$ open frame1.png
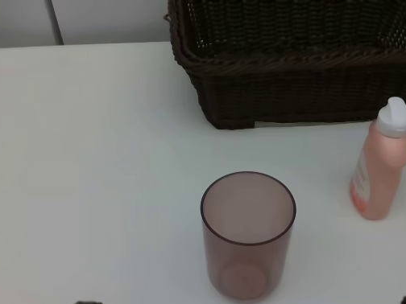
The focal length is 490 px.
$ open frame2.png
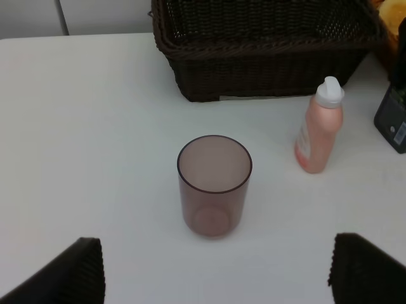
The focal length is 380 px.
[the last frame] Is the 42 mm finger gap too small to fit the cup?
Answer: yep
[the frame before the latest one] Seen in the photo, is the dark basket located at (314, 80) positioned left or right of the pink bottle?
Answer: left
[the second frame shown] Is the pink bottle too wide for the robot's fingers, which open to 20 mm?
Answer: yep
